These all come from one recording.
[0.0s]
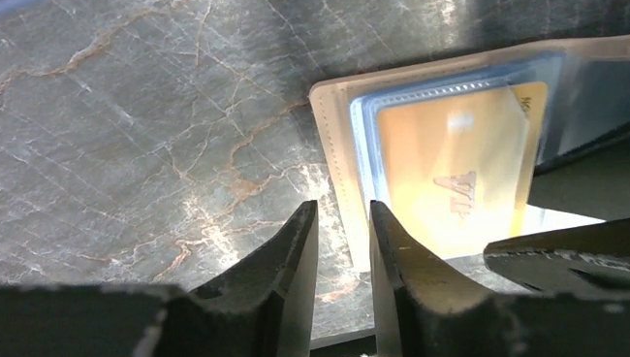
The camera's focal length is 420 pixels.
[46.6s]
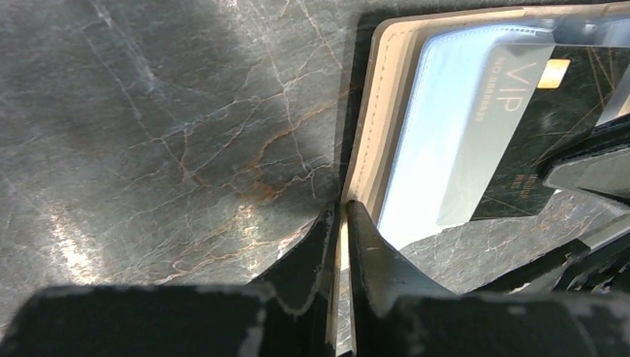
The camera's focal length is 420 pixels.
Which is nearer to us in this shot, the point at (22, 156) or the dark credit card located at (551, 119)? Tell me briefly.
The point at (22, 156), it seems.
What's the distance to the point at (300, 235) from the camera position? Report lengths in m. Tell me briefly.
0.15 metres.
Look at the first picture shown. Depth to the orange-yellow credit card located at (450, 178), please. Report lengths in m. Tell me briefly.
Approximately 0.16 metres.
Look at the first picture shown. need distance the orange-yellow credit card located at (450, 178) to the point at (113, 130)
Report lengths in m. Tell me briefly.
Around 0.12 metres, point to point.
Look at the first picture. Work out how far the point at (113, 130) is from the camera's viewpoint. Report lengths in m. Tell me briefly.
Somewhere near 0.15 metres.
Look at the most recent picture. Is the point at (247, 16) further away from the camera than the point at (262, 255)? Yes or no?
No.
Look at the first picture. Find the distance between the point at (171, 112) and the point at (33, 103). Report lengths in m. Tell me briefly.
0.04 metres or so.
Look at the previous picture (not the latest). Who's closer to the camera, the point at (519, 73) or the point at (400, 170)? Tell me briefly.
It looks like the point at (519, 73) is nearer.
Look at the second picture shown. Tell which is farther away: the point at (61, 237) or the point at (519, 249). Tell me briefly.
The point at (519, 249).
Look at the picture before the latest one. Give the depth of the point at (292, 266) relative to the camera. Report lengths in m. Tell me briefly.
Around 0.09 metres.
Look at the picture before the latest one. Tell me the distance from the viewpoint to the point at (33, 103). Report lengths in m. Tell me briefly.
Maybe 0.14 metres.
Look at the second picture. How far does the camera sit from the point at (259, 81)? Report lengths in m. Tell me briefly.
0.11 metres.
